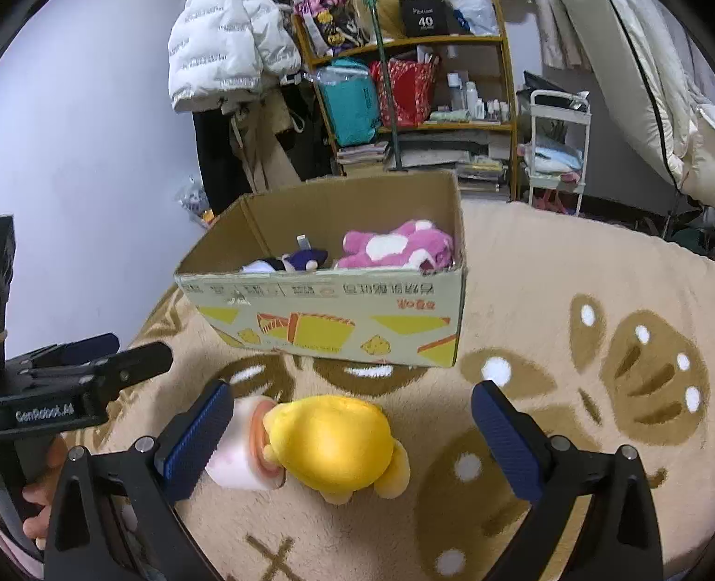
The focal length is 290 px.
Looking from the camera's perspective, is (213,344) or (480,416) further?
(213,344)

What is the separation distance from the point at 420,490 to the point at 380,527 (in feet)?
0.133

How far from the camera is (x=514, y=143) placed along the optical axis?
0.789m

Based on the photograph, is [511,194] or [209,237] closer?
[209,237]

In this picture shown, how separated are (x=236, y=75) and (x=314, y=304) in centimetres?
81.7

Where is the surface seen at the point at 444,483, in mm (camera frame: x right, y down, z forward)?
(64, 138, 166)

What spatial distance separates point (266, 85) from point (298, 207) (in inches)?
32.73

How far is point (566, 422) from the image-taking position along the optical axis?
0.166 m

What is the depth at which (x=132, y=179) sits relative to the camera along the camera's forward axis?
2.670 ft

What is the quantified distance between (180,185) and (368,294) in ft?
4.043

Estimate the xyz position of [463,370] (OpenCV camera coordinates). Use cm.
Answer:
(9.2, 6.8, 22.8)

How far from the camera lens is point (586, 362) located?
19.5 cm

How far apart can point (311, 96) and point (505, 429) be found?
132.2 cm

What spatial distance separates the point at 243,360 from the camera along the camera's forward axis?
28.6 cm

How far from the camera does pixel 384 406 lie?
223 millimetres

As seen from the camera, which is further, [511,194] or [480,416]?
[511,194]

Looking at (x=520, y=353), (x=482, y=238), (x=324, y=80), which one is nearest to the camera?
(x=520, y=353)

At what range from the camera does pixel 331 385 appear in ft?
0.820

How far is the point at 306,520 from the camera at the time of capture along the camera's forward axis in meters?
0.164

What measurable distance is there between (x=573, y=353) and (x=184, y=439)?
28.9 cm

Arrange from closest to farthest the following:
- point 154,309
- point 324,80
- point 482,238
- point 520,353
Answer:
point 520,353 → point 482,238 → point 154,309 → point 324,80

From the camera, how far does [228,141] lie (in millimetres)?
895

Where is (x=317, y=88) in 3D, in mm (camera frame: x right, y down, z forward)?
(-142, -731, 843)
